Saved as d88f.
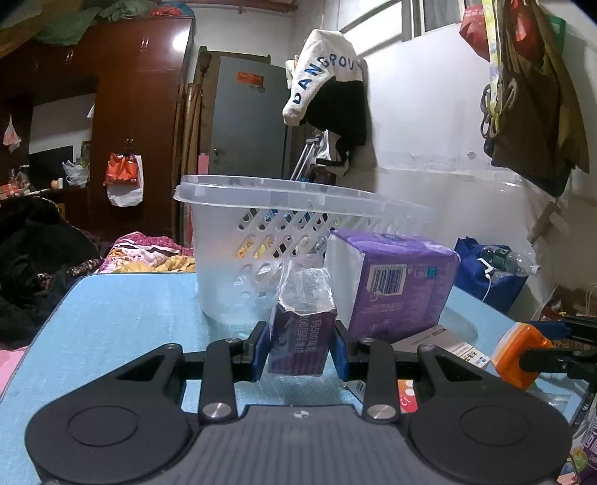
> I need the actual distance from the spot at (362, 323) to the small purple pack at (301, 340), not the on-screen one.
About 8.5 centimetres apart.
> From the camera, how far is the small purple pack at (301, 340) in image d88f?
The depth is 14.1 centimetres.
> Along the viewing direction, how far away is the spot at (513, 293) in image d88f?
59.4 centimetres.
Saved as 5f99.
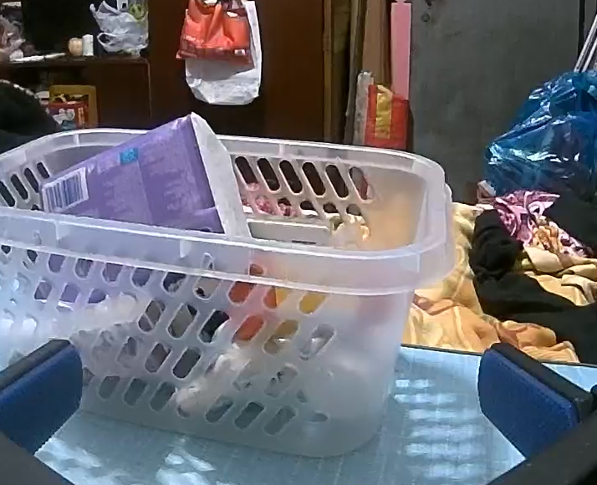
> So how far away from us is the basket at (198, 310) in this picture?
Roughly 29.0 centimetres from the viewpoint.
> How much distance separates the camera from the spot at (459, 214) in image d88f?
I'd say 84.9 centimetres.
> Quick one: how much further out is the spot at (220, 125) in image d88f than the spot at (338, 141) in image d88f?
That's about 95.9 centimetres.
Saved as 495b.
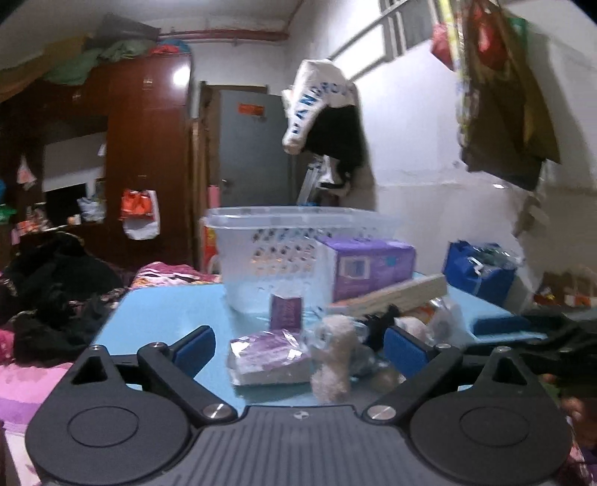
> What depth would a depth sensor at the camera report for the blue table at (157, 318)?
The camera is 32.8 centimetres from the blue table at (157, 318).
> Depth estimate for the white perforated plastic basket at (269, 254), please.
33.8 centimetres from the camera.
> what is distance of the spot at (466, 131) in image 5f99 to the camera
Estimated at 263.8 centimetres.
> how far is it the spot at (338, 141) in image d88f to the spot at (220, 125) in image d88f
~150.0 centimetres
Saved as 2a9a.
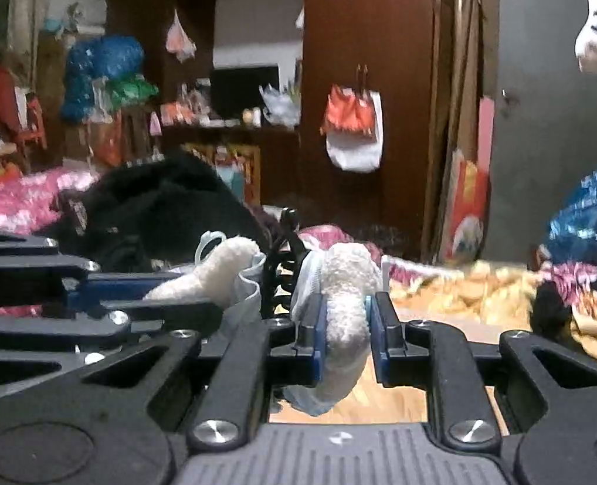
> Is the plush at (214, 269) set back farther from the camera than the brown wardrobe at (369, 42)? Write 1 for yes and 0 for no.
0
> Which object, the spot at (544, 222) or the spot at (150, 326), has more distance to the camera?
The spot at (544, 222) is deeper.
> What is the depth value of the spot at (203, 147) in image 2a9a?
289.7 centimetres, roughly.
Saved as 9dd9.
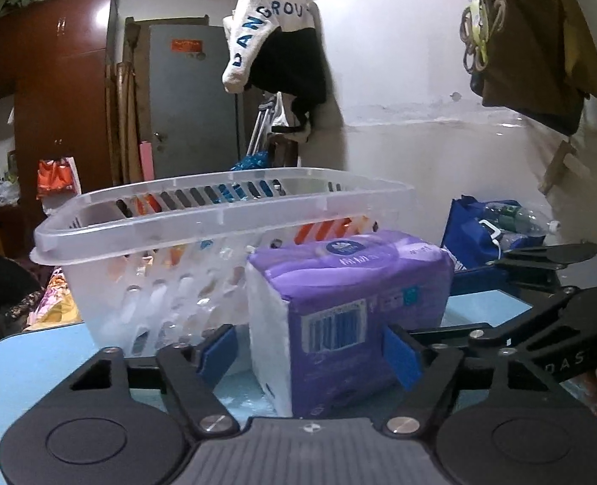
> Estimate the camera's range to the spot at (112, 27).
Looks like 175.5 centimetres.
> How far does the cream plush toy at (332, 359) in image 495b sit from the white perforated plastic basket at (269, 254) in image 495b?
The distance is about 18.7 centimetres.
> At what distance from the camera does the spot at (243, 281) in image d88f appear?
23.8 centimetres, roughly.
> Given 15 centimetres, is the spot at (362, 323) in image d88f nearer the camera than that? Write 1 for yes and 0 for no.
0
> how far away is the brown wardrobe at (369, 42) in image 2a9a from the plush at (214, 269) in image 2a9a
Roughly 229.7 centimetres.
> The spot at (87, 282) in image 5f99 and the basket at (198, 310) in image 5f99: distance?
I'd say 5.9 centimetres.
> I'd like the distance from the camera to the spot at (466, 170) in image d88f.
Estimated at 80.2 centimetres.
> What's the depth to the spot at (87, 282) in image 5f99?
29.7 centimetres from the camera.
